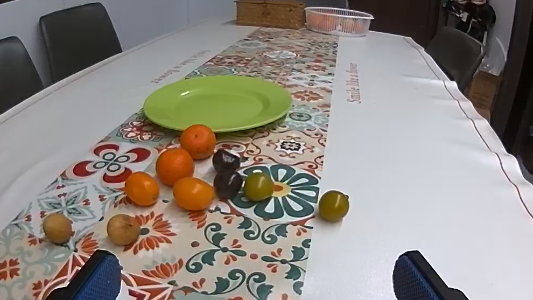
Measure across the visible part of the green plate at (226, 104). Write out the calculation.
Physical size ≈ 21.5 cm
Edge pixels: (144, 104), (290, 104)
Apparent size = 290 - 144 = 146 px
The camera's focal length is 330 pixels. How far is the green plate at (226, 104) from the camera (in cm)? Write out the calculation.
Depth = focal length · physical size / apparent size = 330 · 21.5 / 146 = 48.6 cm
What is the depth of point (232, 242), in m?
0.265
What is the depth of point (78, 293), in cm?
7.9
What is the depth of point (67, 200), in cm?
30.4
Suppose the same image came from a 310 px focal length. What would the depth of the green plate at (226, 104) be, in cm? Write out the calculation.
Depth = focal length · physical size / apparent size = 310 · 21.5 / 146 = 45.7 cm
